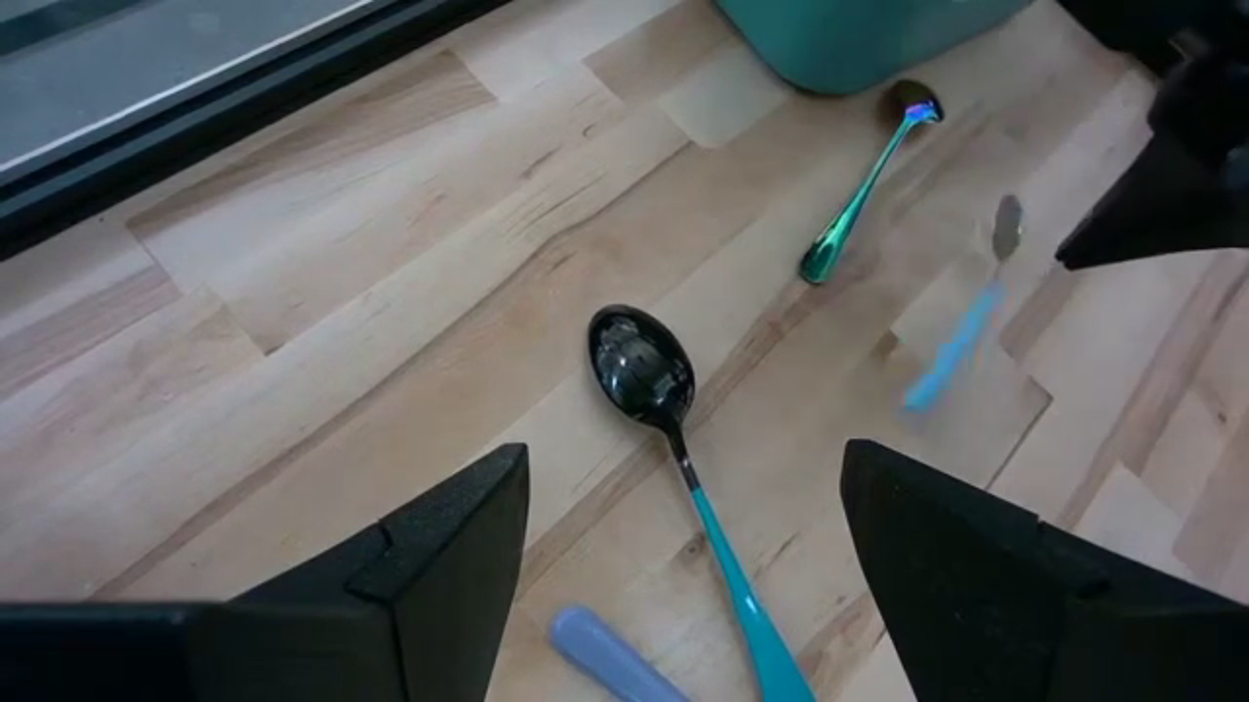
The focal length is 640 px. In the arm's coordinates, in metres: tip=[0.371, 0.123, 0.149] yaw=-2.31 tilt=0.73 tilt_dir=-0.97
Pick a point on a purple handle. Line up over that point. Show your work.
Purple handle: at (588, 642)
Spot straight below the gripper: (579, 542)
Offset right in the image ≈ 0.004 m
Offset up in the image ≈ -0.037 m
Image right, in the arm's axes = (cos(yaw), sin(yaw)) = (cos(-2.31), sin(-2.31)) = (-0.674, -0.739)
Image up, in the arm's axes = (-sin(yaw), cos(yaw)) = (0.739, -0.674)
Move = offset right × image right + offset up × image up = 0.004 × (-0.674, -0.739) + (-0.037) × (0.739, -0.674) = (-0.030, 0.022) m
Goal = tip + move = (0.371, 0.123) + (-0.030, 0.022) = (0.341, 0.145) m
Distance to move = √((-0.030)² + 0.022²) = 0.037 m
Lined up to begin with (within 0.02 m)? 0.037 ≥ 0.02, so no
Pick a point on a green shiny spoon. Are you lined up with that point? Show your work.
Green shiny spoon: at (912, 96)
Spot straight below the gripper: (579, 542)
Offset right in the image ≈ 0.194 m
Offset up in the image ≈ 0.258 m
Image right, in the arm's axes = (cos(yaw), sin(yaw)) = (cos(-2.31), sin(-2.31)) = (-0.674, -0.739)
Image up, in the arm's axes = (-sin(yaw), cos(yaw)) = (0.739, -0.674)
Move = offset right × image right + offset up × image up = 0.194 × (-0.674, -0.739) + 0.258 × (0.739, -0.674) = (0.060, -0.317) m
Goal = tip + move = (0.371, 0.123) + (0.060, -0.317) = (0.431, -0.194) m
Distance to move = √(0.060² + (-0.317)²) = 0.323 m
Lined up (within 0.02 m)? 0.323 ≥ 0.02, so no
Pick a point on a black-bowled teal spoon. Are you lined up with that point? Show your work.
Black-bowled teal spoon: at (639, 361)
Spot straight below the gripper: (579, 542)
Offset right in the image ≈ 0.023 m
Offset up in the image ≈ 0.077 m
Image right, in the arm's axes = (cos(yaw), sin(yaw)) = (cos(-2.31), sin(-2.31)) = (-0.674, -0.739)
Image up, in the arm's axes = (-sin(yaw), cos(yaw)) = (0.739, -0.674)
Move = offset right × image right + offset up × image up = 0.023 × (-0.674, -0.739) + 0.077 × (0.739, -0.674) = (0.041, -0.069) m
Goal = tip + move = (0.371, 0.123) + (0.041, -0.069) = (0.412, 0.054) m
Distance to move = √(0.041² + (-0.069)²) = 0.080 m
Lined up (within 0.02 m)? 0.080 ≥ 0.02, so no
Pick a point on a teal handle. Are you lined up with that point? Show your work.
Teal handle: at (822, 256)
Spot straight below the gripper: (579, 542)
Offset right in the image ≈ 0.122 m
Offset up in the image ≈ 0.142 m
Image right, in the arm's axes = (cos(yaw), sin(yaw)) = (cos(-2.31), sin(-2.31)) = (-0.674, -0.739)
Image up, in the arm's axes = (-sin(yaw), cos(yaw)) = (0.739, -0.674)
Move = offset right × image right + offset up × image up = 0.122 × (-0.674, -0.739) + 0.142 × (0.739, -0.674) = (0.023, -0.186) m
Goal = tip + move = (0.371, 0.123) + (0.023, -0.186) = (0.394, -0.063) m
Distance to move = √(0.023² + (-0.186)²) = 0.187 m
Lined up (within 0.02 m)? 0.187 ≥ 0.02, so no
